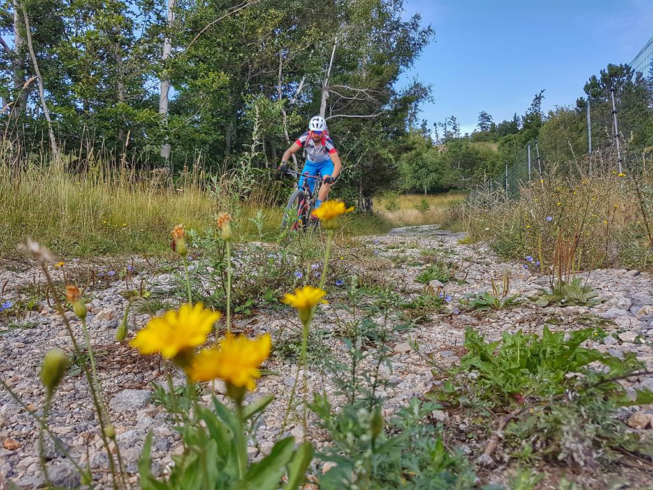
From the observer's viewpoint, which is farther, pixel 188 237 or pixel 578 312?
pixel 188 237

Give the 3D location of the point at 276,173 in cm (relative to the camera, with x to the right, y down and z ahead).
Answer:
(-136, -195, 1120)

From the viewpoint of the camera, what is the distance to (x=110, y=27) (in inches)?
337

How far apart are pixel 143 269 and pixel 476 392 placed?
2.43 metres

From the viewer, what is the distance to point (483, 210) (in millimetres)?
6008

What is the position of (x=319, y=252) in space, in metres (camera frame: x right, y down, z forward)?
(-0.04, 0.05, 2.69)

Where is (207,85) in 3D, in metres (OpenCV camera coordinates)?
(-2.81, -3.77, 9.73)

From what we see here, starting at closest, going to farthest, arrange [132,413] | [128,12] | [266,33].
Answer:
[132,413]
[128,12]
[266,33]

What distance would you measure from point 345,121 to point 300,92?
5.62 ft

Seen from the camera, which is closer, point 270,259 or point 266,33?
point 270,259

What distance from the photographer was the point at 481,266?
143 inches

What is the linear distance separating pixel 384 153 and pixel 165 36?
6630mm

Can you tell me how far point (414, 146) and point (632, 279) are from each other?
612 inches

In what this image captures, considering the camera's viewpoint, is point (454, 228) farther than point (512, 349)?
Yes

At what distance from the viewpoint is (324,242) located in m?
3.14

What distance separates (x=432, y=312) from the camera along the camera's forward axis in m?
2.18

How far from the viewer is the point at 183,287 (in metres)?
2.18

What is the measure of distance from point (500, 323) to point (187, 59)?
1005 cm

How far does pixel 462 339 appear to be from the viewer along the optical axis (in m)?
1.81

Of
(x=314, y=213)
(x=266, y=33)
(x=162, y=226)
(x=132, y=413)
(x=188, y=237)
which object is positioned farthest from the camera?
(x=266, y=33)

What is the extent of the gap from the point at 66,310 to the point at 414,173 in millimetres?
32581

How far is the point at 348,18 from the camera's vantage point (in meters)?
13.4

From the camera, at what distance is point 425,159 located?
33.2 meters
